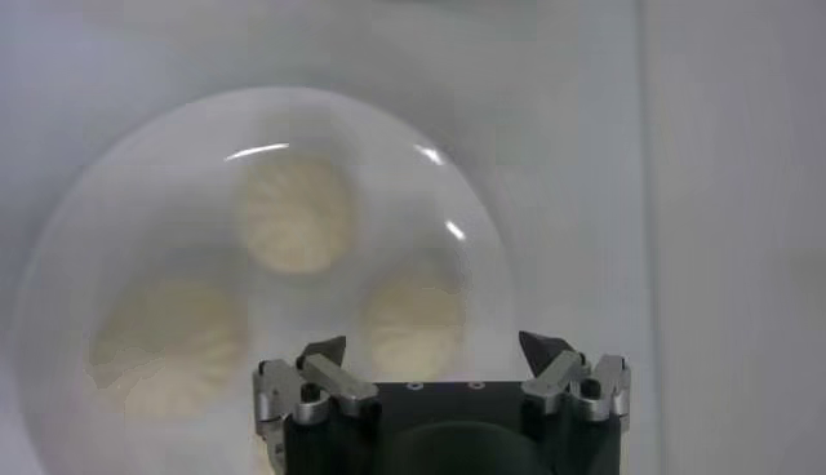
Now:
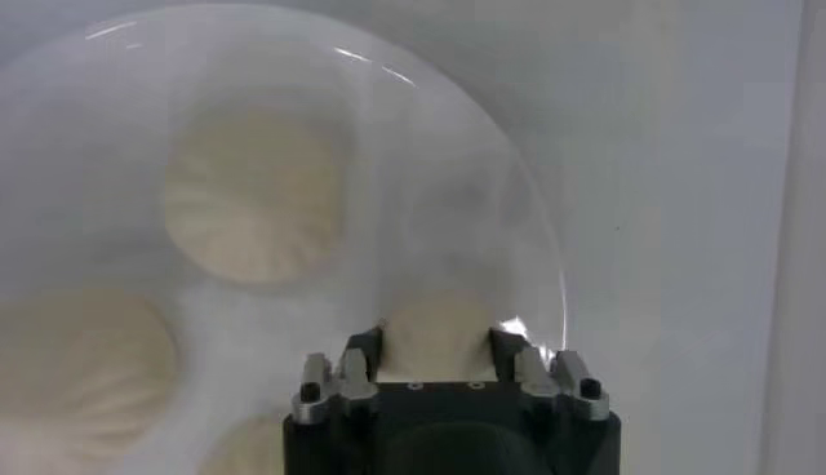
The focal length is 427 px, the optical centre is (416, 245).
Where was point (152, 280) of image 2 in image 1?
[208, 284]
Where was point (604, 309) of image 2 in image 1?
[515, 292]
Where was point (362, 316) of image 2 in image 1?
[355, 303]
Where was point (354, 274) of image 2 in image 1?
[348, 273]
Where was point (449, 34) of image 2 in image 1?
[398, 114]
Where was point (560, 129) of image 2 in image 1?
[473, 173]
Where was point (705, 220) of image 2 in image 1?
[572, 229]
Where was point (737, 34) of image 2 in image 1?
[574, 111]
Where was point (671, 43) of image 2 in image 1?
[536, 117]
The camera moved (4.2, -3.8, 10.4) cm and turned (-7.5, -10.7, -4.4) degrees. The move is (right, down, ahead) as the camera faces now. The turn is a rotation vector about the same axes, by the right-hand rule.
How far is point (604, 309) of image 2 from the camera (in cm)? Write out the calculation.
In image 1: (515, 292)
Lens distortion: small
Corrected for the turn = (515, 292) rotated by (7.5, 10.7, 4.4) degrees = (601, 248)
Parallax in y = 248 − 309 = -61 px
Pixels from centre = 248 − 245 = 3 px
Depth = (focal length × move down − pixels from centre × move ahead) / parallax = (427 × (-3.8) − 3 × 10.4) / (-61) = (-1622.6 − 31.2) / (-61) = -1653.8 / (-61) = 27.1 cm
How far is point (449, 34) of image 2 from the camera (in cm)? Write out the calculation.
In image 1: (398, 114)
Lens distortion: small
Corrected for the turn = (398, 114) rotated by (7.5, 10.7, 4.4) degrees = (492, 50)
Parallax in x = 492 − 449 = 43 px
Pixels from centre = 492 − 416 = 76 px
Depth = (focal length × move right − pixels from centre × move ahead) / parallax = (427 × 4.2 − 76 × 10.4) / 43 = (1793.4 − 790.4) / 43 = 1003 / 43 = 23.3 cm
